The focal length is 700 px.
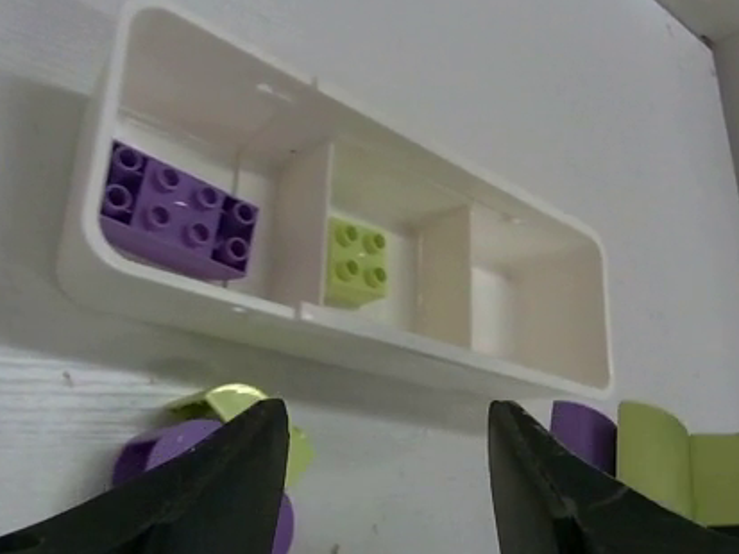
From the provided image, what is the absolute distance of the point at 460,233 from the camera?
0.348m

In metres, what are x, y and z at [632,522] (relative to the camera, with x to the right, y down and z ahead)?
(0.031, 0.029, 0.078)

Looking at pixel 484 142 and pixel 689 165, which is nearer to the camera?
pixel 484 142

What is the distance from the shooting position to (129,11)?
0.770 ft

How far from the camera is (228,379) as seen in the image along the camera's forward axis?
0.286m

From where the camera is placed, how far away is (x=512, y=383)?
0.324 m

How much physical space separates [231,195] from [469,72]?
0.753 feet

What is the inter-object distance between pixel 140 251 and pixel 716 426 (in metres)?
0.499

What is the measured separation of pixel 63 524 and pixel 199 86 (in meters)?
0.218

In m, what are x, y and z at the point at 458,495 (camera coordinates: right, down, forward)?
(0.046, 0.113, 0.350)

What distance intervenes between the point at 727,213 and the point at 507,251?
1.396ft

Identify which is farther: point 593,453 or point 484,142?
point 484,142

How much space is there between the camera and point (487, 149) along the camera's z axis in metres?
0.447

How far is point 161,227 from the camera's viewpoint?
10.18 inches

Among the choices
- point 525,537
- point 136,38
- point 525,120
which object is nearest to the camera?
point 525,537

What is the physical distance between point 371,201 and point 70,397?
16.4 centimetres

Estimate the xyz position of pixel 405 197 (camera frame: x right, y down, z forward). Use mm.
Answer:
(18, -38, 344)

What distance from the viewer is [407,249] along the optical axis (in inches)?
14.41

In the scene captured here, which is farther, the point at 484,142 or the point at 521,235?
the point at 484,142

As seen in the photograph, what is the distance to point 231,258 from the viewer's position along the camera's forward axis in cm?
27.4

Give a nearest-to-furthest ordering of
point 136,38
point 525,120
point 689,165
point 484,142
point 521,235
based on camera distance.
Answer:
point 136,38 → point 521,235 → point 484,142 → point 525,120 → point 689,165

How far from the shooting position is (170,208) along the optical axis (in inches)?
10.51

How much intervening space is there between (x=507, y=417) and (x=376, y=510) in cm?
20.5
